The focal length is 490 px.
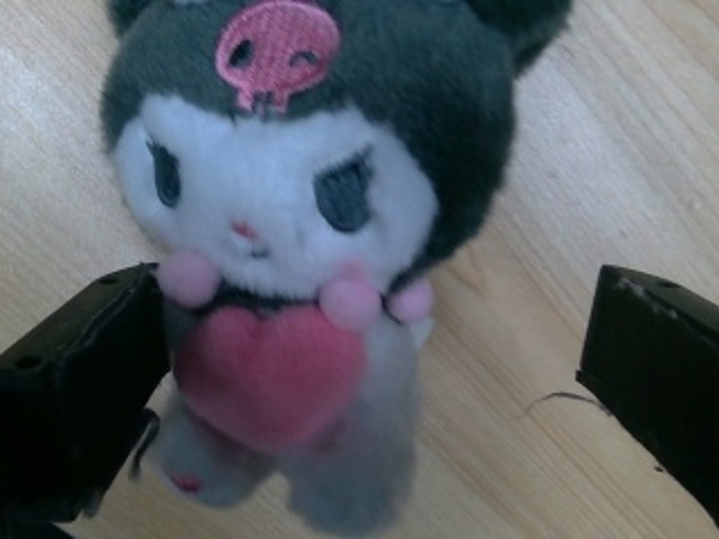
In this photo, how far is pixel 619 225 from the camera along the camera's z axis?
0.452ft

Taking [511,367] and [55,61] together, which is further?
[511,367]

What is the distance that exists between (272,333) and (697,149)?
0.127 metres

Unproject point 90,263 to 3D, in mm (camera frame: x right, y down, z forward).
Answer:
(-67, -1, 118)

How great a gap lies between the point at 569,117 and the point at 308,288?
0.294 ft

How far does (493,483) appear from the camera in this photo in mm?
156

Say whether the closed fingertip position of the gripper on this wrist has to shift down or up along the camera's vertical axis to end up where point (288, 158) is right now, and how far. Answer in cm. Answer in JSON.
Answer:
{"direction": "up", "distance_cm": 2.3}

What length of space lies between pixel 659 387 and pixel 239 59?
0.082m

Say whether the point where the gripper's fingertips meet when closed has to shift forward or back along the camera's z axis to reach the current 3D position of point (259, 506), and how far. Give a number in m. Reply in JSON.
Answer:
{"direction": "forward", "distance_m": 0.027}

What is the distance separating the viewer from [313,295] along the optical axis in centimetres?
8.0

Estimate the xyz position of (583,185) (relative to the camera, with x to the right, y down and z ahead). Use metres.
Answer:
(0.059, -0.023, 0.133)

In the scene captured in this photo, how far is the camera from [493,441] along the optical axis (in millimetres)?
152

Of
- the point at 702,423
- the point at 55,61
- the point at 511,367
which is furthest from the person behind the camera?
the point at 511,367

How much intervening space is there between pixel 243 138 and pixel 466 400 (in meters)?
0.106

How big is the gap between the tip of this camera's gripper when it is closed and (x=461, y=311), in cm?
3.6

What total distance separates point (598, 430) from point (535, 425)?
21 millimetres

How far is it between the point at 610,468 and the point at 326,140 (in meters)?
0.149

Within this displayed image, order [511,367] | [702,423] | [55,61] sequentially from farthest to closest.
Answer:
[511,367] → [55,61] → [702,423]

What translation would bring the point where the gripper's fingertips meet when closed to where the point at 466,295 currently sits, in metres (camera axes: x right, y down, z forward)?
(0.026, 0.001, 0.024)

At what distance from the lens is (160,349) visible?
86mm

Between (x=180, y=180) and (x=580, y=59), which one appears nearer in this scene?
(x=180, y=180)

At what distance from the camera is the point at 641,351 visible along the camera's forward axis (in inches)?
3.16

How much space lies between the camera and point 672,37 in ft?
0.416

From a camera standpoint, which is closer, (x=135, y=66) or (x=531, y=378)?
(x=135, y=66)

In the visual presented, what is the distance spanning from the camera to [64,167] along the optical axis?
112mm

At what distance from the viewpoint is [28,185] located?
4.39 inches

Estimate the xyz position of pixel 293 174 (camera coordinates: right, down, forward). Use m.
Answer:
(-0.010, -0.014, 0.072)
